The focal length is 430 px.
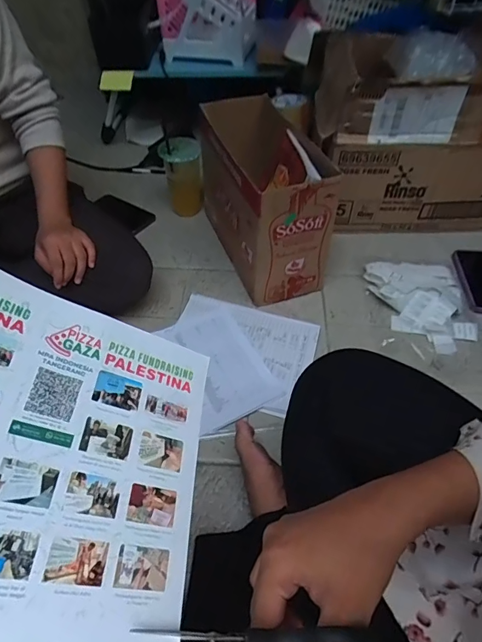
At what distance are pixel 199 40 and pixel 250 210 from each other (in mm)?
474

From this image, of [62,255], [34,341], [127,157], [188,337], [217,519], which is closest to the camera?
[34,341]

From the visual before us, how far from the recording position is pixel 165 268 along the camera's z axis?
0.83 meters

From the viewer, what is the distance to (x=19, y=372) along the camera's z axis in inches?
8.24

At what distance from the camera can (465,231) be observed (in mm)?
914

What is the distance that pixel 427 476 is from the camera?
26.6 cm

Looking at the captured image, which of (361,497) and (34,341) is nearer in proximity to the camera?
(34,341)

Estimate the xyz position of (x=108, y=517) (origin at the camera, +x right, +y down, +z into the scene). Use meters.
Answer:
(-0.065, 0.096, 0.209)

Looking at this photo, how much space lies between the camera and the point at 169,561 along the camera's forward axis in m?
0.21

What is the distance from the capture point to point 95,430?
0.22 m

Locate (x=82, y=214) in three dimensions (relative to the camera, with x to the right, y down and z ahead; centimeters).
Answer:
(-25.9, -17.5, 69.8)

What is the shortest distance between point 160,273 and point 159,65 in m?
0.48

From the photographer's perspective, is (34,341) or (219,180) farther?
(219,180)

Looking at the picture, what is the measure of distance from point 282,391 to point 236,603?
0.927 feet

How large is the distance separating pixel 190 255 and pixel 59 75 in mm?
706

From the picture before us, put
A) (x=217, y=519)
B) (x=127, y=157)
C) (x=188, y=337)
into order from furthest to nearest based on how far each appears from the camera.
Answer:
(x=127, y=157) > (x=188, y=337) > (x=217, y=519)

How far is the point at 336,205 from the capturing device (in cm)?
85.5

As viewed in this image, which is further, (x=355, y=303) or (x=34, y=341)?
(x=355, y=303)

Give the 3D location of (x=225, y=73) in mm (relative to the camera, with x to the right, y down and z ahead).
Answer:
(-32, -530, 910)

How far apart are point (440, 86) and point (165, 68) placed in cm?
58.3

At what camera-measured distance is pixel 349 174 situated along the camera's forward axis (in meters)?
0.81

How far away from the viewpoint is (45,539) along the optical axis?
7.51 inches

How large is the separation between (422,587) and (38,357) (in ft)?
1.19
